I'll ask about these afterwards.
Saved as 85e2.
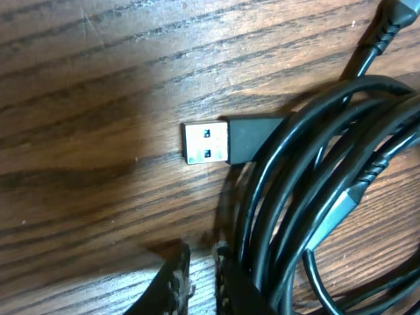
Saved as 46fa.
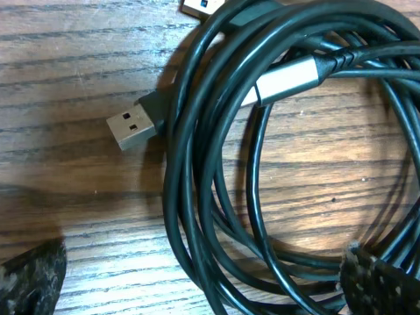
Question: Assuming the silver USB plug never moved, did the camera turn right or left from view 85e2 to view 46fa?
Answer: right

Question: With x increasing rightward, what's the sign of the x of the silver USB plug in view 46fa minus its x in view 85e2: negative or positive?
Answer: negative

